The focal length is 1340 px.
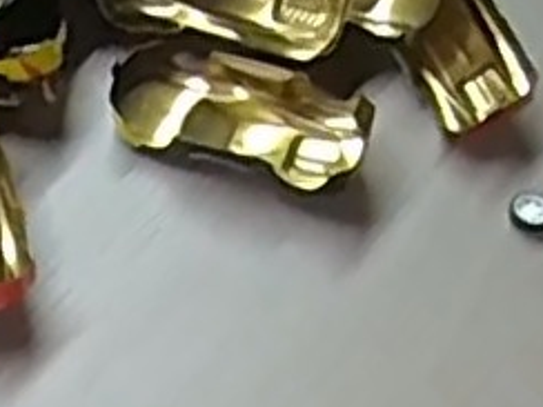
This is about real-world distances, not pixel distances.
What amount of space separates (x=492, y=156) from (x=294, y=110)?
2.08 inches

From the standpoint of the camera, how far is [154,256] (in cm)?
31.7

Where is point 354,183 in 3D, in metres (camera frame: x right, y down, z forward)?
(0.021, -0.005, 0.336)

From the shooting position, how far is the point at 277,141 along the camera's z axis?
33.9 cm

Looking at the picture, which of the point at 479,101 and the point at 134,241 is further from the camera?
the point at 479,101

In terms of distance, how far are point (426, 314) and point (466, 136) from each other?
2.08 inches

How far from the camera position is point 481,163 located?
34.8 centimetres

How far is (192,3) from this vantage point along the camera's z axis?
35.0cm

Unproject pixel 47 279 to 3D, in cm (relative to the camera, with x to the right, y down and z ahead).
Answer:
(-5.2, 1.8, 31.4)

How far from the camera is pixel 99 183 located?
1.080 feet

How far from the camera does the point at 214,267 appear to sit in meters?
0.32

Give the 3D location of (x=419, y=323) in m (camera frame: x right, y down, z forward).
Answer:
(0.035, 0.028, 0.322)

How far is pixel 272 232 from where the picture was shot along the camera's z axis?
0.33 m

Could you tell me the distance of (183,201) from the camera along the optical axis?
0.33 m

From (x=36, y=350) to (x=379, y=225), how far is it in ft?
0.30

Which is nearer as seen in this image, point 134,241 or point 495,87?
point 134,241

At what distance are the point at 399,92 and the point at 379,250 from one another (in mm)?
46

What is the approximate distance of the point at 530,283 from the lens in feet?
1.09

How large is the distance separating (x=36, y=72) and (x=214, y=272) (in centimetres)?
6.3
